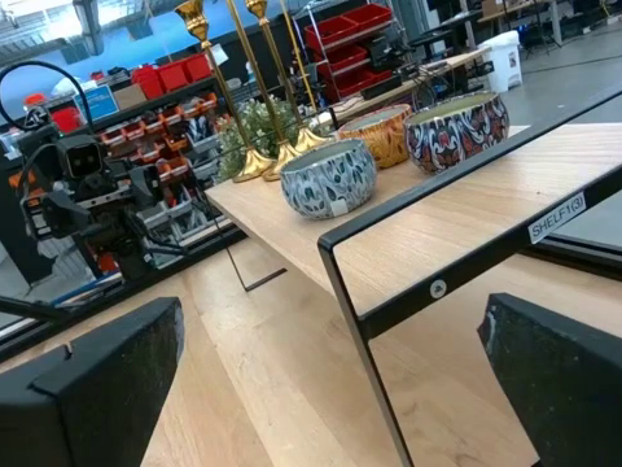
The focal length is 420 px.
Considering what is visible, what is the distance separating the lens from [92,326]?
25.63 inches

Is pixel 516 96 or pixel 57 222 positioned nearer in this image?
pixel 57 222

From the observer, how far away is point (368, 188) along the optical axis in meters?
0.264

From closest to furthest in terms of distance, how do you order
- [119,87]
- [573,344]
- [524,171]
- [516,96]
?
[573,344] < [524,171] < [119,87] < [516,96]

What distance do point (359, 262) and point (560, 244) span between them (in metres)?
0.303

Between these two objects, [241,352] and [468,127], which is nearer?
[468,127]

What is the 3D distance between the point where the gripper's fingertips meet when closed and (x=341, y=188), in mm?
153

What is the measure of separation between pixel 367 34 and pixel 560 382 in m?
5.904

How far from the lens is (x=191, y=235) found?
2.938 feet

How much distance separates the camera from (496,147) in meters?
0.175

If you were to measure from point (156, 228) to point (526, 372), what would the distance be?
8.015 feet

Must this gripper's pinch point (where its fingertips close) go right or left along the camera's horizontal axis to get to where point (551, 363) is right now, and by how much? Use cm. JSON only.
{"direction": "right", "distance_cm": 4.1}

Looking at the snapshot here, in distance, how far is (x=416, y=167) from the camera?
298 millimetres

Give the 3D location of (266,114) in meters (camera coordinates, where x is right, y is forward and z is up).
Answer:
(-0.069, 0.640, 0.181)

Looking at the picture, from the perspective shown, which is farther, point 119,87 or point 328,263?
point 119,87

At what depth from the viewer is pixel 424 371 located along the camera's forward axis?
1.086ft

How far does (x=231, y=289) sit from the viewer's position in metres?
0.595

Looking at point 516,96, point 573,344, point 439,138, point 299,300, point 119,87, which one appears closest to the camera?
point 573,344

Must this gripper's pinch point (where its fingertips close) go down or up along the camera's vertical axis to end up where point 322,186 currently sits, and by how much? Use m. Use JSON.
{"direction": "up", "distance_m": 0.048}

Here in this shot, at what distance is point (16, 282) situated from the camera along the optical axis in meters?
4.592

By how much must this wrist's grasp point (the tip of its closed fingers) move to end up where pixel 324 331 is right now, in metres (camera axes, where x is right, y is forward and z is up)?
(0.008, 0.315, -0.079)

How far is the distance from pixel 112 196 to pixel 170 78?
191.4 centimetres

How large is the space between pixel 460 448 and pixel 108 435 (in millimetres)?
252

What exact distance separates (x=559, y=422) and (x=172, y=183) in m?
2.479

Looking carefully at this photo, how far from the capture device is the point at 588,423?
2.90 inches

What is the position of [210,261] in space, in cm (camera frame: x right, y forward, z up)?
(-17.9, 73.7, -4.9)

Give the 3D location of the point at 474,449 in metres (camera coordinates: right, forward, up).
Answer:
(0.100, 0.258, -0.132)
